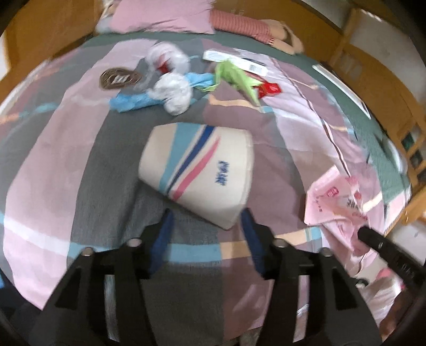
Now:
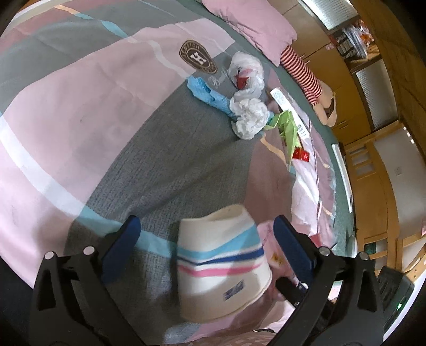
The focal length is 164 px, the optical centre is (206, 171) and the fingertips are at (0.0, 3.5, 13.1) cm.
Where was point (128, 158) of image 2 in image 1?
[84, 192]
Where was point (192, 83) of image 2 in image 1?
[114, 103]
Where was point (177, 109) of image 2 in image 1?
[111, 131]
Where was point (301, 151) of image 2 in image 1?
[264, 86]
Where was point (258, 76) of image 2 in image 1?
[174, 54]
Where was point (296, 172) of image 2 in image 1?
[273, 109]
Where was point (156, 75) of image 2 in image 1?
[86, 118]
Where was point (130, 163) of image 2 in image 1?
[87, 195]
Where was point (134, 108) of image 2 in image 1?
[77, 154]
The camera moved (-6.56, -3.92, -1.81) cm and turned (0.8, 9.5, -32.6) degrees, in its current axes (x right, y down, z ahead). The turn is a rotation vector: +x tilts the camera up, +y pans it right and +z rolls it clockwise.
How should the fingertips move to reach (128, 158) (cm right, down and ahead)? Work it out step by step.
Same point in image 1: (84, 192)
Lens distortion: too large to triangulate
Depth ≈ 12.2 cm
Right of the camera ≈ -6.3 cm
Down from the camera ≈ -1.0 cm
From the fingertips = (right, down, depth) - fingertips = (-6.3, -1.0, 12.2) - (0.0, 3.5, 13.1) = (-6.3, -4.5, -0.9) cm
Between the fingers? no
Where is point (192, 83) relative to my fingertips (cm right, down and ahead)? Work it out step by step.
Same point in image 1: (114, 103)
Lens distortion: too large to triangulate
Depth ≈ 18.5 cm
Right of the camera ≈ -1.8 cm
Down from the camera ≈ -11.1 cm
From the fingertips = (right, down, depth) - fingertips = (-1.8, -11.1, 18.5) - (0.0, 3.5, 13.1) = (-1.8, -14.6, 5.4) cm
Between the fingers? no
